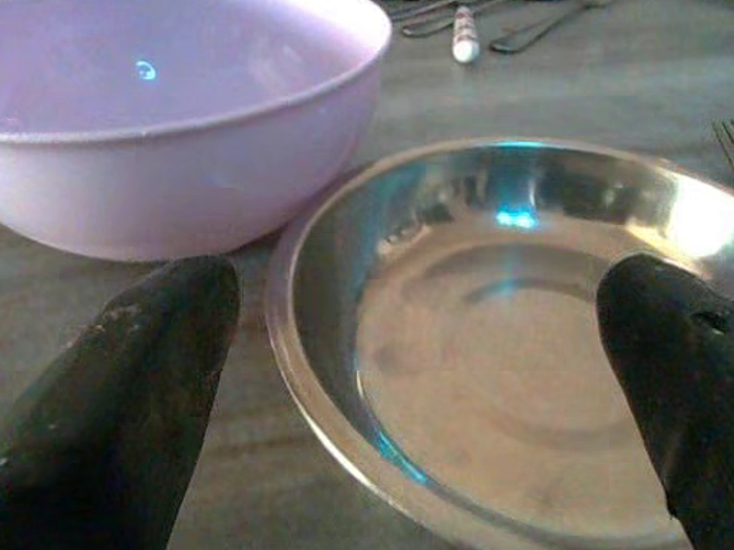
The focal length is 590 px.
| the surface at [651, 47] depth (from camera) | 34 centimeters |
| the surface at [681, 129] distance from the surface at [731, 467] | 24 centimeters |
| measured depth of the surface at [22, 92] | 19 centimeters |
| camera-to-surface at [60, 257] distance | 19 centimeters |
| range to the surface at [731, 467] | 6 centimeters |
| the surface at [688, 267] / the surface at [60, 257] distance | 20 centimeters |
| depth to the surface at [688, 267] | 17 centimeters |
